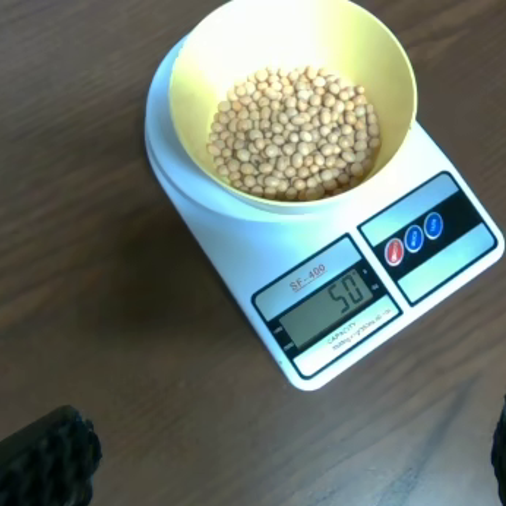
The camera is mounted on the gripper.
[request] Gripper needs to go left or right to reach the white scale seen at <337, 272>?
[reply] That's right.
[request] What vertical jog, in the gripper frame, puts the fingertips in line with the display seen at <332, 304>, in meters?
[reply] It's 0.065 meters down.
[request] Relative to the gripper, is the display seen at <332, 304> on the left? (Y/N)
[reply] N
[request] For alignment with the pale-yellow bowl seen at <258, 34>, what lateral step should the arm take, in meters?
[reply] Close to 0.021 meters left.
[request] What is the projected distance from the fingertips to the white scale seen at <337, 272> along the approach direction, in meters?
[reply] 0.169 meters along the approach axis.
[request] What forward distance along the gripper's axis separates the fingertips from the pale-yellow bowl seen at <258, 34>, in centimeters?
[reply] About 21.7 centimeters.
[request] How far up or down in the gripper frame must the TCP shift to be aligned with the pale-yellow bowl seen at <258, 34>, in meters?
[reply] Shift 0.071 meters up.
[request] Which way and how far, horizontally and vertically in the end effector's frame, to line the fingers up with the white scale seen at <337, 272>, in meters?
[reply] Move 0.023 meters right and 0.051 meters down.
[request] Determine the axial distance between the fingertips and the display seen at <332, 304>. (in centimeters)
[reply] The display seen at <332, 304>: 15.9 centimeters.
